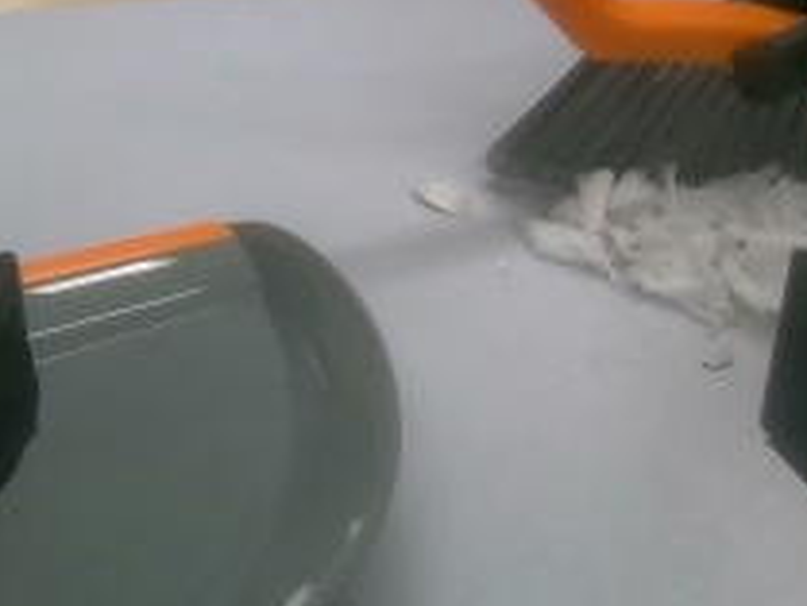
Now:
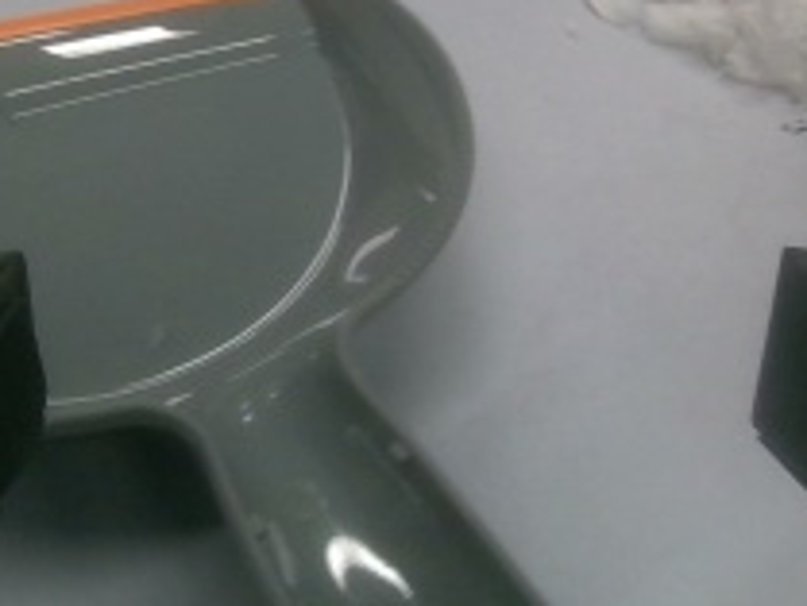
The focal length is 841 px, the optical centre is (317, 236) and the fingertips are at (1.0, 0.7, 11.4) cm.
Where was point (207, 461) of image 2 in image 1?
out of view
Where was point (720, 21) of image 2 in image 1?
[637, 249]
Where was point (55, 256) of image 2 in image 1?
[4, 538]
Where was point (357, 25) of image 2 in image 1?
[297, 279]
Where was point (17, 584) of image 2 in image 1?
out of view
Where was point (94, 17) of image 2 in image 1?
[60, 267]
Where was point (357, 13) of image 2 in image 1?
[296, 268]
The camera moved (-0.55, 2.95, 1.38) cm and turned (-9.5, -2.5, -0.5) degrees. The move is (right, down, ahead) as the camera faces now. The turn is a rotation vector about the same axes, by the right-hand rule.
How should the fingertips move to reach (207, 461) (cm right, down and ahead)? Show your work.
In image 1: out of view, so can't triangulate
Depth: about 14.1 cm
Right of the camera = (x - centre x) * depth / focal length = (207 - 317) * 14.1 / 841 = -1.8 cm
Down from the camera = (y - centre y) * depth / focal length = (461 - 236) * 14.1 / 841 = 3.8 cm
From the fingertips = (right, down, depth) - fingertips = (-1.8, 3.8, 14.1) - (1.0, 0.7, 11.4) = (-2.8, 3.1, 2.7) cm
Between the fingers? no
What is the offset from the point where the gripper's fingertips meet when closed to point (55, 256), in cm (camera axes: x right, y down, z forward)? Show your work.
In image 1: (4, 538)
Lens distortion: small
Without the rotation = (4, 538) rotated by (9.5, 2.5, 0.5) degrees = (56, 383)
Shift in y = 383 - 256 = 127 px
Pixels from centre = 383 - 236 = 147 px
Depth = (focal length * move down - pixels from centre * move ahead) / shift = (841 * 2.95 - 147 * 1.38) / 127 = (2480.95 - 202.86) / 127 = 2278.09 / 127 = 17.9 cm
Right of the camera = (x - centre x) * depth / focal length = (55 - 317) * 17.9 / 841 = -5.6 cm
Down from the camera = (y - centre y) * depth / focal length = (256 - 236) * 17.9 / 841 = 0.4 cm
From the fingertips = (right, down, depth) - fingertips = (-5.6, 0.4, 17.9) - (1.0, 0.7, 11.4) = (-6.6, -0.3, 6.5) cm
Between the fingers? no
